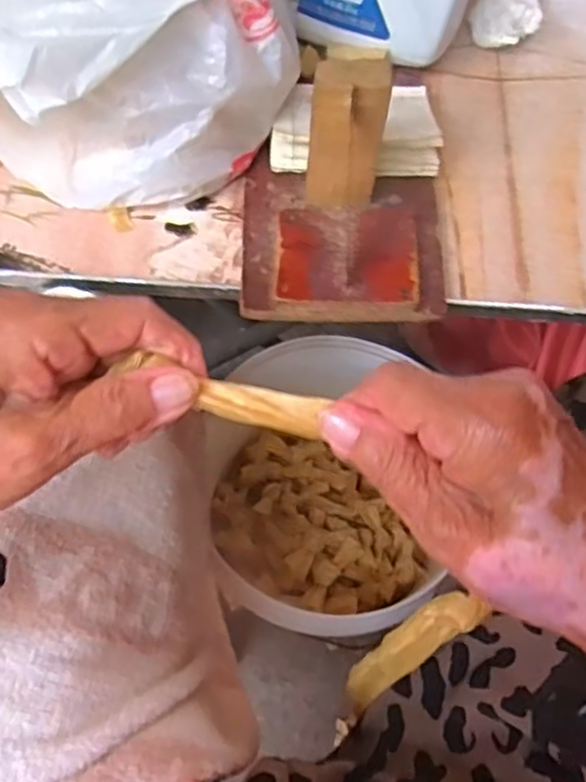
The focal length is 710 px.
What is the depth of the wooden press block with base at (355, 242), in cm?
38.9
